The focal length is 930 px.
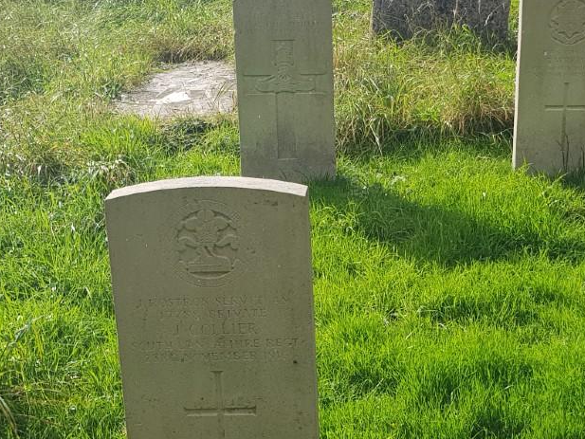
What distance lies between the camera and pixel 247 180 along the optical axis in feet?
9.61

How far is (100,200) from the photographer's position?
5.84 metres

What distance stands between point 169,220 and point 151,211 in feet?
0.20

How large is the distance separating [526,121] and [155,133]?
2.83 meters

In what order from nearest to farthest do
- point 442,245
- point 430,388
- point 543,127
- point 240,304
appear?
1. point 240,304
2. point 430,388
3. point 442,245
4. point 543,127

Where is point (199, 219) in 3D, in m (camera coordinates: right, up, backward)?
(-0.28, 0.00, -2.87)

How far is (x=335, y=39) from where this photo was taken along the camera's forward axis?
28.0 ft

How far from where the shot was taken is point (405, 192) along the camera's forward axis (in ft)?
19.7

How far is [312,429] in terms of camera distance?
10.0 feet

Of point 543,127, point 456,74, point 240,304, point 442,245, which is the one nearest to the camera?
point 240,304

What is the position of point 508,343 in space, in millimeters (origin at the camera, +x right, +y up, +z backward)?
(966, -556, -4108)

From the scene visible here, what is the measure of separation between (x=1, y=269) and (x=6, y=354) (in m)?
1.29

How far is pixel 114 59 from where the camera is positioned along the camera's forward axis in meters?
9.29

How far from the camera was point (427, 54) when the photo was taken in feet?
27.5

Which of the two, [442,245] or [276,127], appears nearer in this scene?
[442,245]

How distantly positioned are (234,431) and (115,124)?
464cm

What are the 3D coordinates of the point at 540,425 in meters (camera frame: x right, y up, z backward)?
(0.95, -0.79, -3.51)

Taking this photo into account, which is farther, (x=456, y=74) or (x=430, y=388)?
(x=456, y=74)

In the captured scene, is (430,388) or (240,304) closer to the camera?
(240,304)

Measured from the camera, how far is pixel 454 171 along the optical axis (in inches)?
250

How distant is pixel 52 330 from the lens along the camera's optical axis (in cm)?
437

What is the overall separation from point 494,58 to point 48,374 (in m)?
5.67

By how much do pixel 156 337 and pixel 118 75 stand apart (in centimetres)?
618
